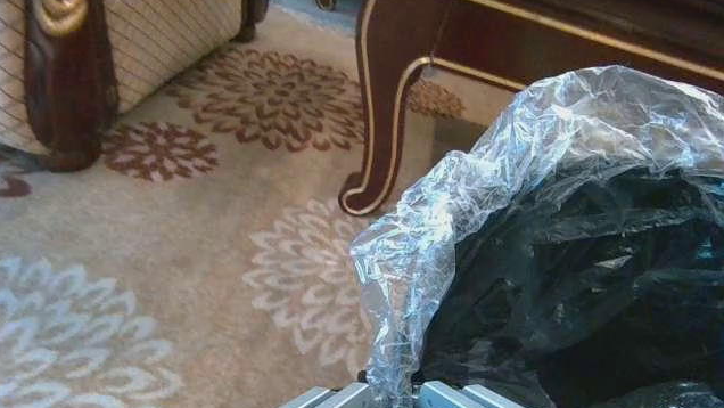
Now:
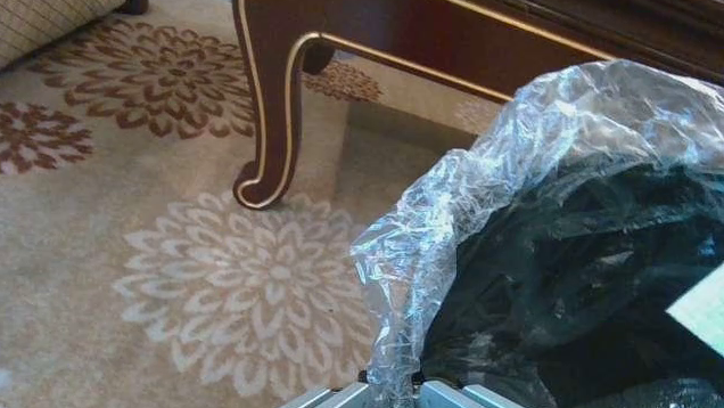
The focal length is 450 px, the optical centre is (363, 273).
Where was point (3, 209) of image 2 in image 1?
[155, 210]
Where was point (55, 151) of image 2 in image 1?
[189, 162]
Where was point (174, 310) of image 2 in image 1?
[294, 301]
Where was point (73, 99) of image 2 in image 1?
[200, 118]
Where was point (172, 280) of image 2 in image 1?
[290, 275]
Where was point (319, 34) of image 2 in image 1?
[429, 59]
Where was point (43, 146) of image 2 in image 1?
[181, 158]
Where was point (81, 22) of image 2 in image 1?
[205, 51]
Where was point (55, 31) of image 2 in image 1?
[186, 60]
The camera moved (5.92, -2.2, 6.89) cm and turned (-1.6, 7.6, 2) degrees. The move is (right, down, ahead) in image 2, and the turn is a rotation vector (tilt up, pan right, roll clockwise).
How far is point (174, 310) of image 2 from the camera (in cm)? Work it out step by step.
Match in image 1: (294, 301)
Lens distortion: small
Without the rotation = (294, 301) rotated by (1.6, -7.6, -2) degrees = (232, 293)
Parallax in x = 232 - 174 = 58 px
Pixels from centre = 232 - 363 = -131 px
Depth = (focal length * move right - pixels from centre * move ahead) / parallax = (450 * 5.92 - (-131) * 6.89) / 58 = (2664 - (-902.59)) / 58 = 3566.59 / 58 = 61.5 cm
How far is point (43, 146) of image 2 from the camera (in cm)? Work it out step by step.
Match in image 1: (181, 158)
Lens distortion: small
Without the rotation = (181, 158) rotated by (1.6, -7.6, -2) degrees = (101, 144)
Parallax in x = 101 - 43 = 58 px
Pixels from centre = 101 - 363 = -262 px
Depth = (focal length * move right - pixels from centre * move ahead) / parallax = (450 * 5.92 - (-262) * 6.89) / 58 = (2664 - (-1805.18)) / 58 = 4469.18 / 58 = 77.1 cm
